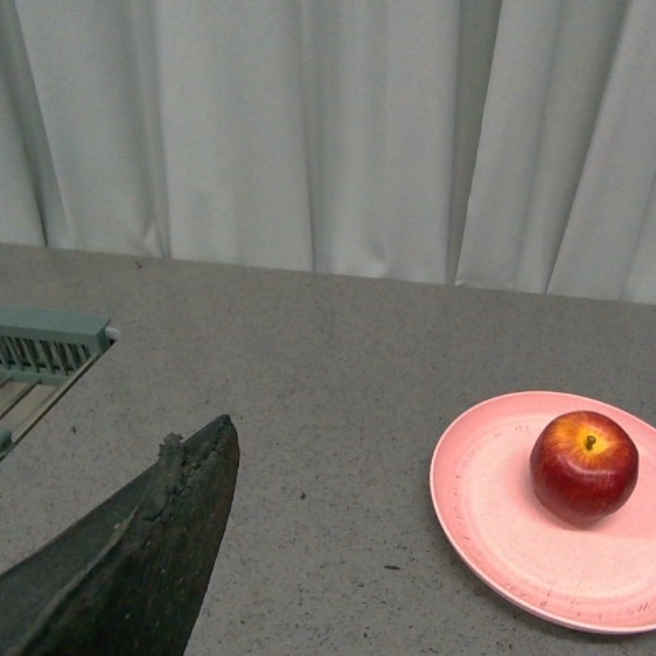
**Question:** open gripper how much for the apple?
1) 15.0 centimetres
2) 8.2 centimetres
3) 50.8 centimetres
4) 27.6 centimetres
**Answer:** 2)

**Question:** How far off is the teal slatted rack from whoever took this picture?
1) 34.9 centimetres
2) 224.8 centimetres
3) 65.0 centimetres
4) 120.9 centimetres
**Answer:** 3)

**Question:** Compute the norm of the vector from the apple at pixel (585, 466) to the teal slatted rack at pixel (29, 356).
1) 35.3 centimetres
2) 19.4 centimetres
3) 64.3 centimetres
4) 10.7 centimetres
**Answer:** 3)

